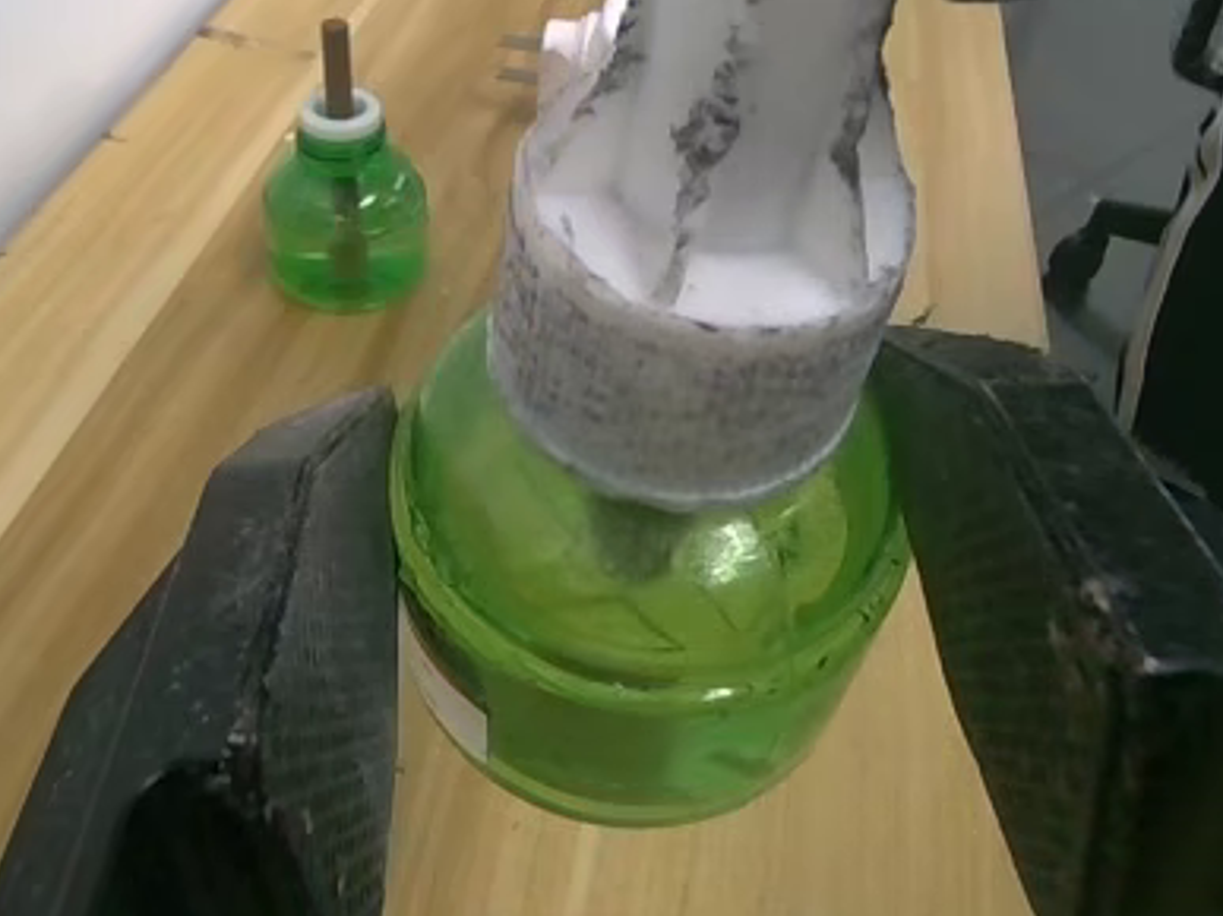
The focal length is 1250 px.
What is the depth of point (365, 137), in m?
0.30
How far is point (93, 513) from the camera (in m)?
0.26
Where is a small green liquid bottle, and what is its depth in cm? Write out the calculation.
Location: (639, 661)
Edge pixels: (398, 541), (871, 639)
Size in the image = √((871 − 398)² + (639 − 541)²) = 483 px
True size ≈ 3.5 cm
Distance from the camera = focal length × true size ÷ size in the image = 1250 × 3.5 ÷ 483 = 9.1 cm
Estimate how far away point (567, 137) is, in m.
0.07
